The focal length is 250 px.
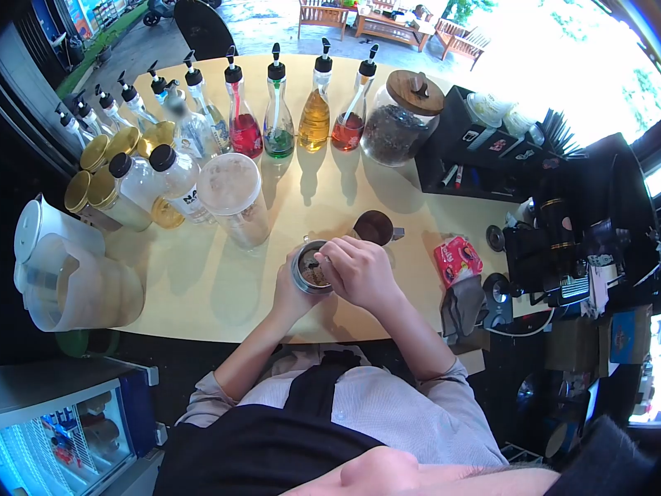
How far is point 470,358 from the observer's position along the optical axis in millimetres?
1283

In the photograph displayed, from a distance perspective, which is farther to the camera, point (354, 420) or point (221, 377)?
point (221, 377)

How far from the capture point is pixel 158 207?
46.7 centimetres

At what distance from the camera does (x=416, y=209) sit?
1.897ft

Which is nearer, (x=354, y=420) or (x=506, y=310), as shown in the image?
(x=354, y=420)

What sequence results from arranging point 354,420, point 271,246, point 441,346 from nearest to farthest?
point 354,420 → point 441,346 → point 271,246

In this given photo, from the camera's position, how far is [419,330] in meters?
0.360

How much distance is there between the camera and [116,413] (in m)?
0.748

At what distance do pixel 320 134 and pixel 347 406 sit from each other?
519mm

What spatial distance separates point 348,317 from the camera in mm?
496

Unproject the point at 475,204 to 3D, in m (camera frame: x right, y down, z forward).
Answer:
(0.398, -0.122, 0.608)

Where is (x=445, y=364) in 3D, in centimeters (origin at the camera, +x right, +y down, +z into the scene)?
(19.9, 19.8, 37.1)

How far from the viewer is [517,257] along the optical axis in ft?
1.845

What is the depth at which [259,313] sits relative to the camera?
470 millimetres

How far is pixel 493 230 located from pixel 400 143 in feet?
1.174

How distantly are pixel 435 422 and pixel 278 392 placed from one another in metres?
0.191

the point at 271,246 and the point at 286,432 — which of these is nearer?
the point at 286,432

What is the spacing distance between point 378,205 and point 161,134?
0.479m

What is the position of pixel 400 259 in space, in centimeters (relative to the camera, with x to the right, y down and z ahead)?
(15.3, 2.5, 54.4)

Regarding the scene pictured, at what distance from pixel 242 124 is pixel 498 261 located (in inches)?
28.54

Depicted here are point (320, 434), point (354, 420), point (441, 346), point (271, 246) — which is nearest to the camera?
point (320, 434)

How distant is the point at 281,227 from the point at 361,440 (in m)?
0.423

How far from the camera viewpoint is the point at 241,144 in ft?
1.602
